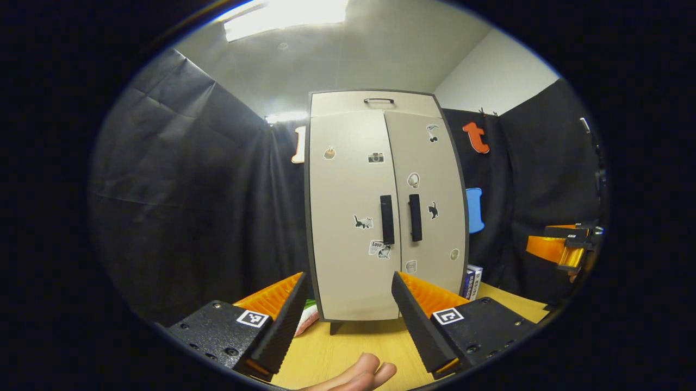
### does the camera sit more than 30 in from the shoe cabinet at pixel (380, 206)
no

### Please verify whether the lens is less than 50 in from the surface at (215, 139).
yes

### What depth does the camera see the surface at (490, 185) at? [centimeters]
About 77.4 cm from the camera.

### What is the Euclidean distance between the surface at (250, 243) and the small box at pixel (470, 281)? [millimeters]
Estimated: 967 mm.

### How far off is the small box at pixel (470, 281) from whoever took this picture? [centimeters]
The small box at pixel (470, 281) sits about 38.4 cm away.

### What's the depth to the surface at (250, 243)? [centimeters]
Its depth is about 76.1 cm.

